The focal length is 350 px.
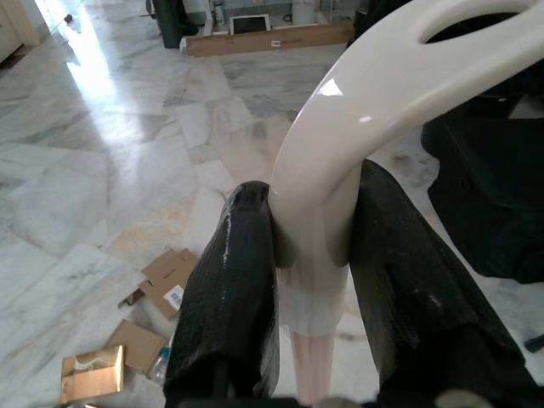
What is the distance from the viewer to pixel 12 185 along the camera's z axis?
47.81 inches

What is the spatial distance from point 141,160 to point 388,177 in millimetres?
1303

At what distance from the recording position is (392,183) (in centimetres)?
8.2

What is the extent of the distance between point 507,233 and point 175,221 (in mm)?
873

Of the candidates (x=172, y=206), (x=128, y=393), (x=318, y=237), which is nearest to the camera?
(x=318, y=237)

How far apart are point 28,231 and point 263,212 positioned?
122.9cm

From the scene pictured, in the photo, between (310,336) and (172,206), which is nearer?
(310,336)

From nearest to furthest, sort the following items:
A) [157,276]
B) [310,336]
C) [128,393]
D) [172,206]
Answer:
[310,336]
[128,393]
[157,276]
[172,206]

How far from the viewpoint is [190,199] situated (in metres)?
1.11

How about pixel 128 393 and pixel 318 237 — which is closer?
pixel 318 237

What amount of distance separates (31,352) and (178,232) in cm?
43.9

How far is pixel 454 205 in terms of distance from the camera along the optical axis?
92.6 cm

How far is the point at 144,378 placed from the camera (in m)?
0.72

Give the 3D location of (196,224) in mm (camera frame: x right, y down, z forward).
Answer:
(-227, 81, 1028)

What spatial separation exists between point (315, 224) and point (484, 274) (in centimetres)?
96.6

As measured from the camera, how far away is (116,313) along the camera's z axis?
2.749ft

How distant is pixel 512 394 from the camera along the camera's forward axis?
7.8 centimetres

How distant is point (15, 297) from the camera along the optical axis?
88.8 centimetres

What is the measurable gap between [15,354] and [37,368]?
78mm

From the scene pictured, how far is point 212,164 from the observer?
1.23 metres

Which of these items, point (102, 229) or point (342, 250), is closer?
point (342, 250)

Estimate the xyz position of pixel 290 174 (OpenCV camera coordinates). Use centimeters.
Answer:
(0.4, -0.5, 6.9)

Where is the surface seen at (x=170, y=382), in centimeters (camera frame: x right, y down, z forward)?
(-2.6, 4.7, 8.7)
